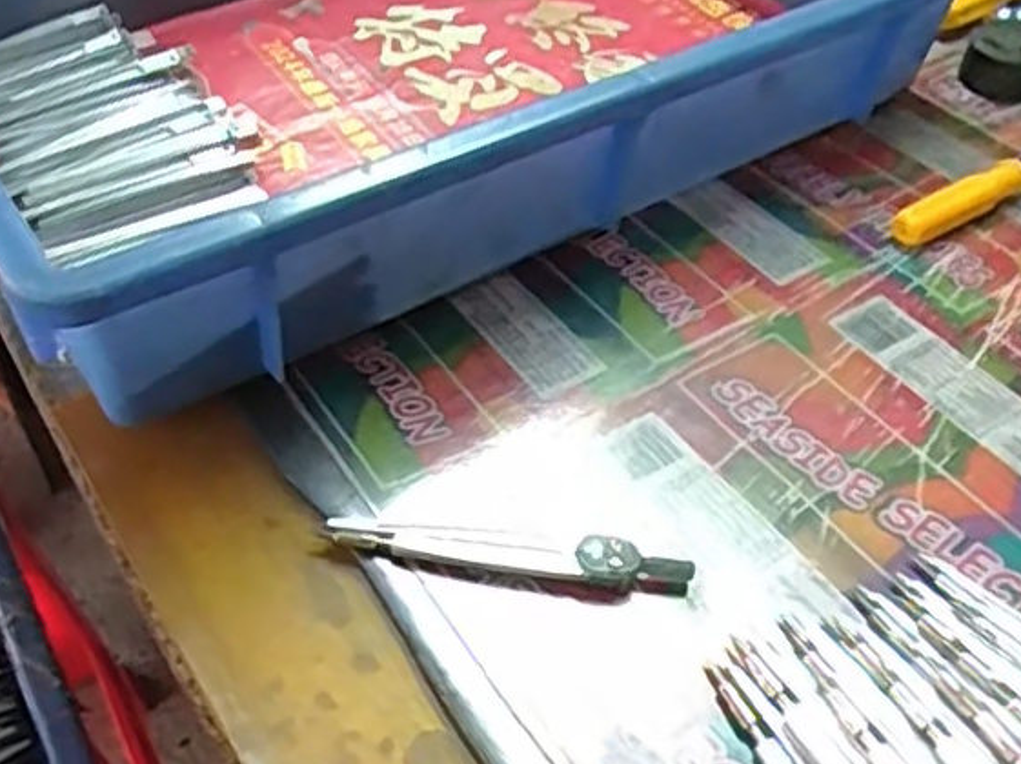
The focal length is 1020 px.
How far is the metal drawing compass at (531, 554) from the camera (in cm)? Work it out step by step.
Edges: (324, 524), (694, 578)
Actual span: about 11.2 cm
Span in the image = sqrt((694 - 324)^2 + (578 - 524)^2) = 374 px
Depth = focal length * actual span / span in the image = 1020 * 11.2 / 374 = 30.5 cm
